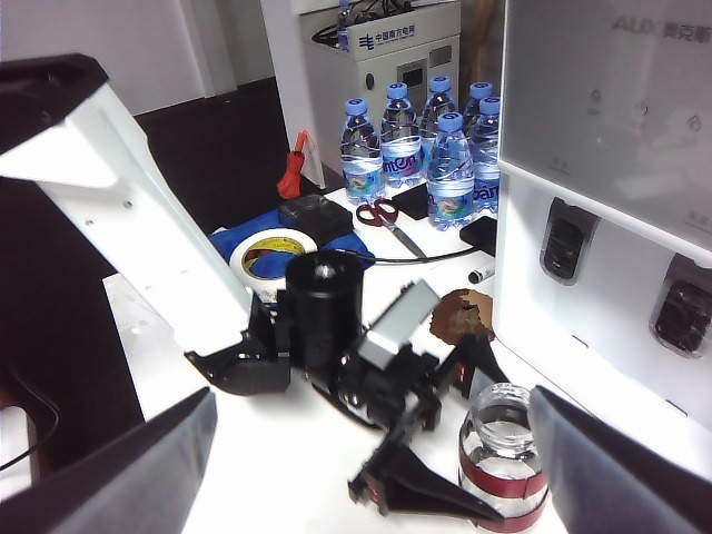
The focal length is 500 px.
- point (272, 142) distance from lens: 3.12 metres
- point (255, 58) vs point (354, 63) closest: point (354, 63)
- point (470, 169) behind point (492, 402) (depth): 0.36 metres
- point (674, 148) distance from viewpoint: 0.30 metres
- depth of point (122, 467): 0.08 metres
